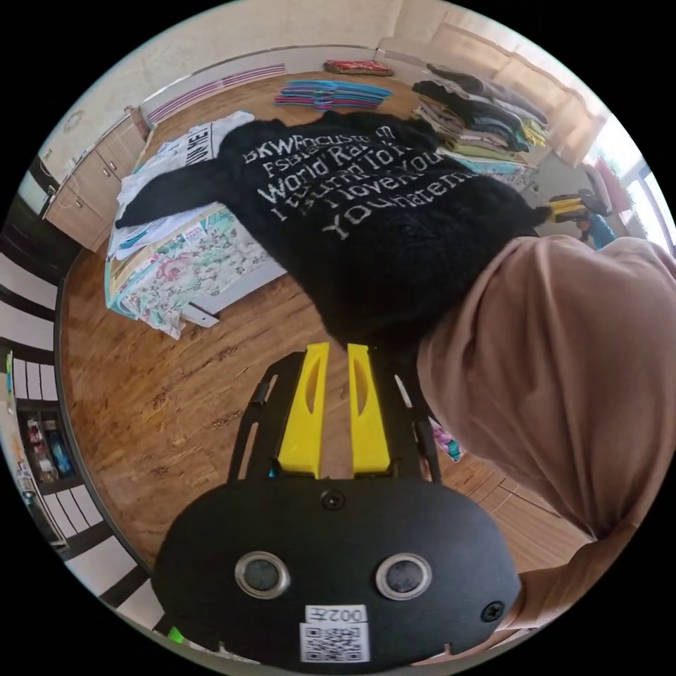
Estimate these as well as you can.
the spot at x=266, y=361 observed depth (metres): 0.823
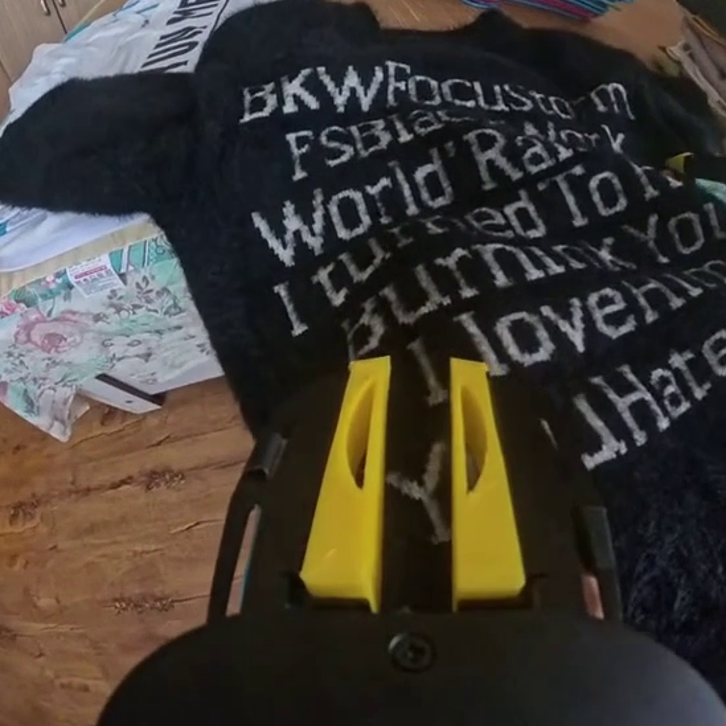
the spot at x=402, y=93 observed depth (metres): 0.296
